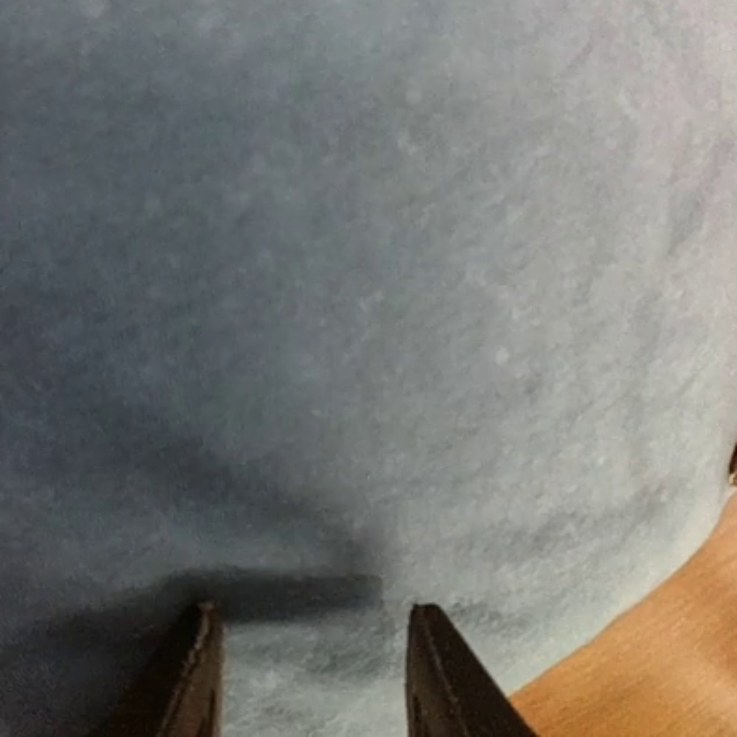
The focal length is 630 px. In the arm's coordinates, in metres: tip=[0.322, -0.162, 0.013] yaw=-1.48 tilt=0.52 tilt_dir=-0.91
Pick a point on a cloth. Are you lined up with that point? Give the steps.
Cloth: pixel (297, 234)
Spot straight below the gripper: (300, 617)
Gap right in the image ≈ 0.000 m
Gap up in the image ≈ 0.063 m
Image right, in the arm's axes = (cos(yaw), sin(yaw)) = (cos(-1.48), sin(-1.48)) = (0.091, -0.996)
Image up, in the arm's axes = (-sin(yaw), cos(yaw)) = (0.996, 0.091)
Move = gap right × image right + gap up × image up = 0.000 × (0.091, -0.996) + 0.063 × (0.996, 0.091) = (0.063, 0.006) m
Goal = tip + move = (0.322, -0.162) + (0.063, 0.006) = (0.385, -0.156) m
Distance to move = √(0.063² + 0.006²) = 0.063 m
Lined up (within 0.02 m)? 0.063 ≥ 0.02, so no
